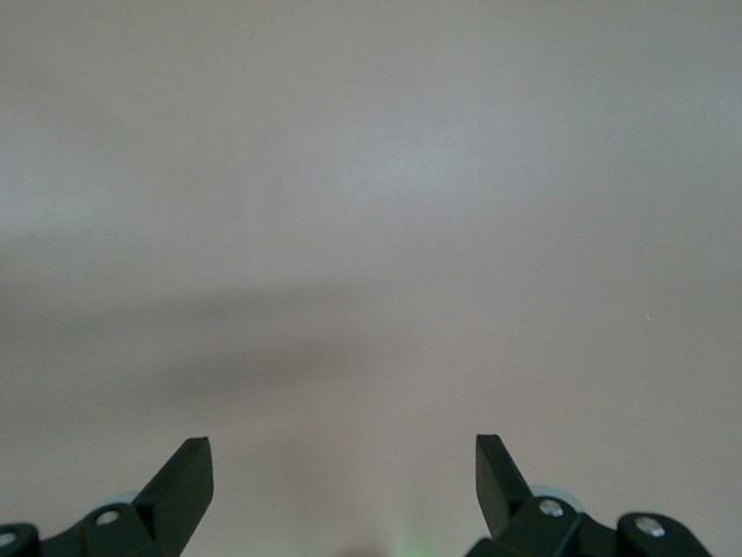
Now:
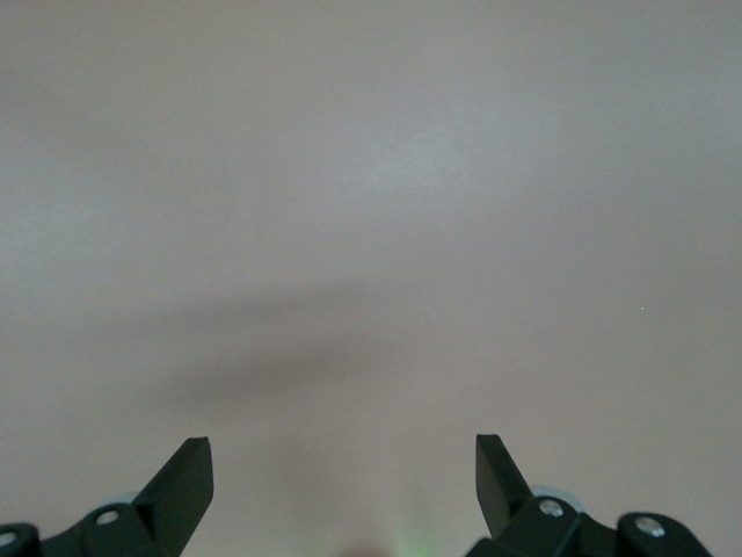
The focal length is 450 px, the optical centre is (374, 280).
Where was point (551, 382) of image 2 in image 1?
[555, 389]
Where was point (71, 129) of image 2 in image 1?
[79, 119]
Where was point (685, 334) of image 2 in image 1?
[691, 345]
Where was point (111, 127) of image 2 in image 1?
[121, 118]
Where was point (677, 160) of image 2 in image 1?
[688, 171]
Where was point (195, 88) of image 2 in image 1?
[207, 82]
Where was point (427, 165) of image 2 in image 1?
[439, 167]
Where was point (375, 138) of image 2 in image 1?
[387, 139]
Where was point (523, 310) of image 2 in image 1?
[530, 316]
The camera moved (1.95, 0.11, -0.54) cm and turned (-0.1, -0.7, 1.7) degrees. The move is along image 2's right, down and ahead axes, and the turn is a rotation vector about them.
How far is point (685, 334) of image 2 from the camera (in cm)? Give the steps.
Match in image 1: (691, 345)
Lens distortion: small
Without the rotation = (691, 345) rotated by (0.1, 0.7, -1.7) degrees = (701, 335)
Parallax in x = 701 - 685 = 16 px
Pixels from centre = 701 - 374 = 327 px
Depth = (focal length * move right - pixels from centre * move ahead) / parallax = (450 * 1.95 - 327 * (-0.54)) / 16 = (877.5 - (-176.58)) / 16 = 1054.08 / 16 = 65.9 cm
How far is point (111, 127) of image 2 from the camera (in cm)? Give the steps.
Match in image 1: (121, 118)
Lens distortion: small
Without the rotation = (121, 118) rotated by (0.1, 0.7, -1.7) degrees = (123, 126)
Parallax in x = 123 - 111 = 12 px
Pixels from centre = 123 - 374 = -251 px
Depth = (focal length * move right - pixels from centre * move ahead) / parallax = (450 * 1.95 - (-251) * (-0.54)) / 12 = (877.5 - 135.54) / 12 = 741.96 / 12 = 61.8 cm
